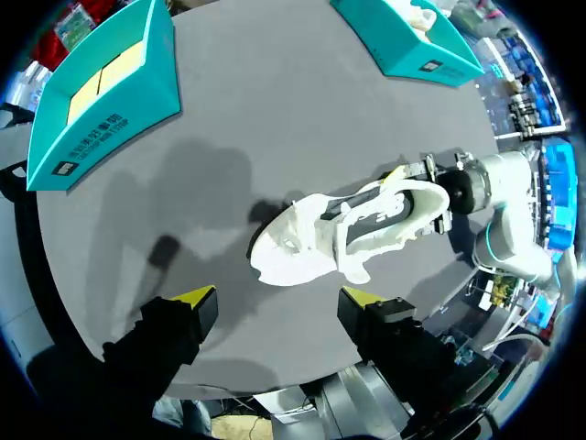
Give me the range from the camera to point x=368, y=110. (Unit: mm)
296 millimeters

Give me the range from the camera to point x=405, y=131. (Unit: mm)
310 millimeters

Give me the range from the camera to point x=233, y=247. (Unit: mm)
291 millimeters

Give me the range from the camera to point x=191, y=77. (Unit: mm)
249 millimeters

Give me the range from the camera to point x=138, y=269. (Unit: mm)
271 millimeters

